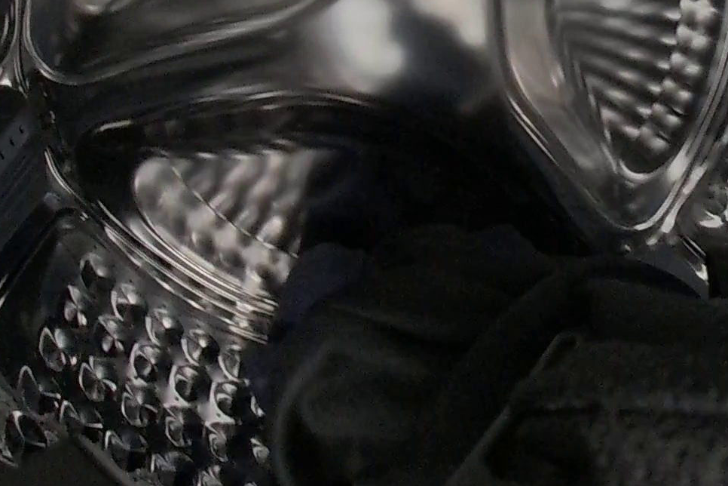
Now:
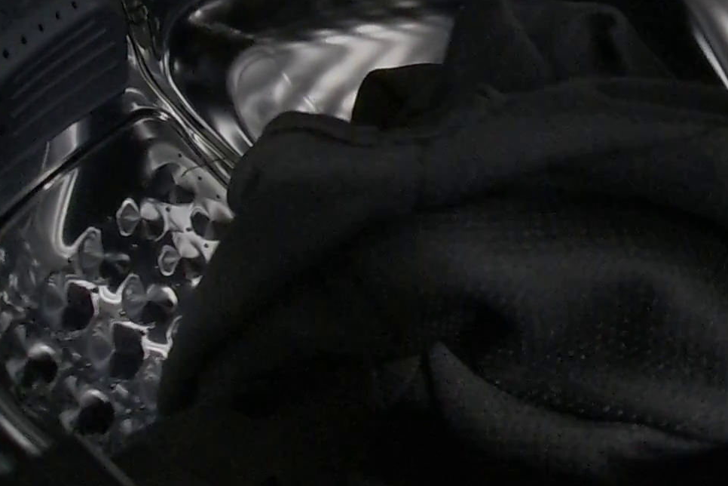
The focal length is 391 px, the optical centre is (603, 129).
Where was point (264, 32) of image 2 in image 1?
[158, 148]
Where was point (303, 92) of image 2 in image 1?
[198, 195]
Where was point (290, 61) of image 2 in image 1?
[182, 172]
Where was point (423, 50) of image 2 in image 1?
[294, 170]
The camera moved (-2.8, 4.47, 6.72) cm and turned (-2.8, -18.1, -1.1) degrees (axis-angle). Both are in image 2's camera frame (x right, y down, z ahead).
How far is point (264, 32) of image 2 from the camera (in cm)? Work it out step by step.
In image 1: (158, 148)
Lens distortion: too large to triangulate
Estimated depth ~ 14.4 cm
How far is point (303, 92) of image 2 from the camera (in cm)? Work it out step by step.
In image 1: (198, 195)
Lens distortion: too large to triangulate
Estimated depth ~ 16.7 cm
